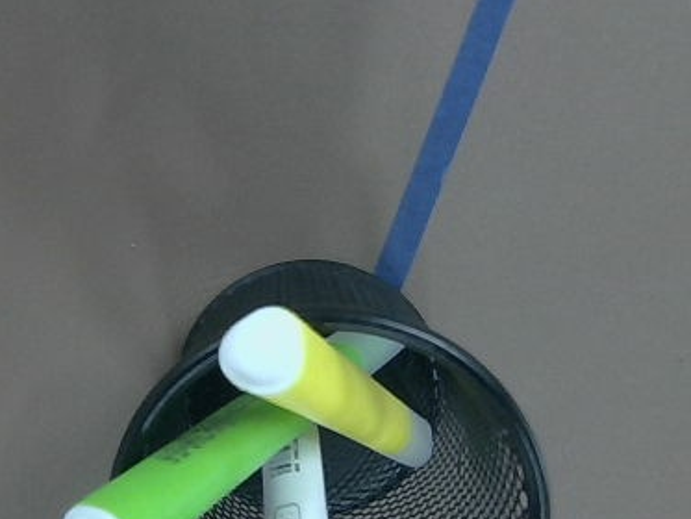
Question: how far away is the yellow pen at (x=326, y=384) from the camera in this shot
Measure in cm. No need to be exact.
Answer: 15cm or so.

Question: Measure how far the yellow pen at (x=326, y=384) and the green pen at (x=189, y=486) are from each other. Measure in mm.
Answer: Estimated: 30mm.

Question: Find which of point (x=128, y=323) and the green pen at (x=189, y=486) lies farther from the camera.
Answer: Point (x=128, y=323) is the farther one.

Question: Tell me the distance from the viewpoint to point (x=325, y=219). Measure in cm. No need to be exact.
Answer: Maybe 26cm.

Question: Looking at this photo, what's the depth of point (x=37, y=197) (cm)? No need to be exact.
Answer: 25cm, roughly.

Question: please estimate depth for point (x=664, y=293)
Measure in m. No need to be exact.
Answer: About 0.27m.

